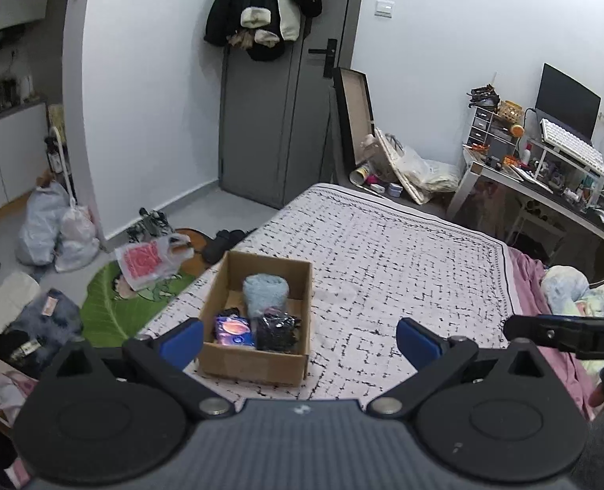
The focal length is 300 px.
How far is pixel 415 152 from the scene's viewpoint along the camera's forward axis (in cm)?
118.5

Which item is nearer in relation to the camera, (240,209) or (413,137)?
(413,137)

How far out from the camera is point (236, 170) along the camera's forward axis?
1845mm

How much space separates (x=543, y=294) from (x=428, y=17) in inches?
48.00

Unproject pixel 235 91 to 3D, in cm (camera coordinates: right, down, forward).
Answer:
(-40.0, -92.4, 157.3)

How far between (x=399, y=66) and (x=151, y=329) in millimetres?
1394

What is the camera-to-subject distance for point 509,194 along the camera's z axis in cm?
105.5

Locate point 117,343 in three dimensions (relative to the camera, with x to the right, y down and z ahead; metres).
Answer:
(-0.660, 0.349, 0.864)

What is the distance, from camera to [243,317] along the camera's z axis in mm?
483

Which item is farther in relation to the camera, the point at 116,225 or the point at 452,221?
the point at 116,225

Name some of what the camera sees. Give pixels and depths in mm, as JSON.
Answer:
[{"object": "patterned bedspread", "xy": [384, 263], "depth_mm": 685}, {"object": "rolled light-blue towel", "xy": [266, 293], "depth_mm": 468}, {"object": "purple packet", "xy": [234, 331], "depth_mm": 424}, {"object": "open cardboard box", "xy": [226, 360], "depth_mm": 367}, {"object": "cluttered desk", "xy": [542, 172], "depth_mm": 868}, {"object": "green leaf mat", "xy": [119, 303], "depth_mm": 1020}]

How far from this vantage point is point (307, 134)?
1.515 m

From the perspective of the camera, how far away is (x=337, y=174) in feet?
3.664

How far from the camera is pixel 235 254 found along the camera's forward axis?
20.24 inches

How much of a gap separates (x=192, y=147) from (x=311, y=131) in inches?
27.44

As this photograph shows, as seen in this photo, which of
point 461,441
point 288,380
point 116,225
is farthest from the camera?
point 116,225

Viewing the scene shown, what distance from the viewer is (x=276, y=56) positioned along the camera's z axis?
1.320m

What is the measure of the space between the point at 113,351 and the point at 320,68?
1.544 m
